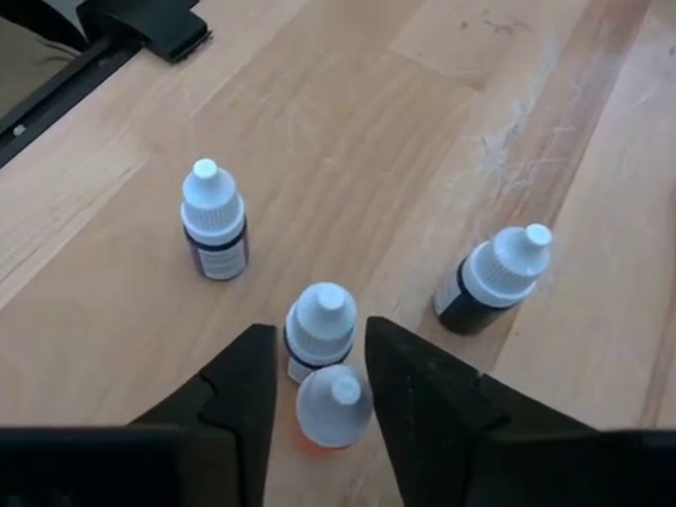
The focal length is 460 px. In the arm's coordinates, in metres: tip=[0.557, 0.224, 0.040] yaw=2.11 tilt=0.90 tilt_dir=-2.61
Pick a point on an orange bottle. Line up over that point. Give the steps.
Orange bottle: pixel (328, 406)
Where the gripper would land: (323, 332)
Gap right in the picture ≈ 0.000 m
Gap up in the picture ≈ -0.017 m
Picture right, in the arm's axes = (cos(yaw), sin(yaw)) = (cos(2.11), sin(2.11)) = (-0.513, 0.858)
Picture up, in the arm's axes = (-sin(yaw), cos(yaw)) = (-0.858, -0.513)
Move = gap right · picture right + gap up · picture up = 0.000 · (-0.513, 0.858) + (-0.017) · (-0.858, -0.513) = (0.015, 0.009) m
Goal = tip + move = (0.557, 0.224) + (0.015, 0.009) = (0.572, 0.233) m
Length of the move = √(0.015² + 0.009²) = 0.017 m
Lined up already (within 0.02 m)? 0.017 < 0.02, so yes
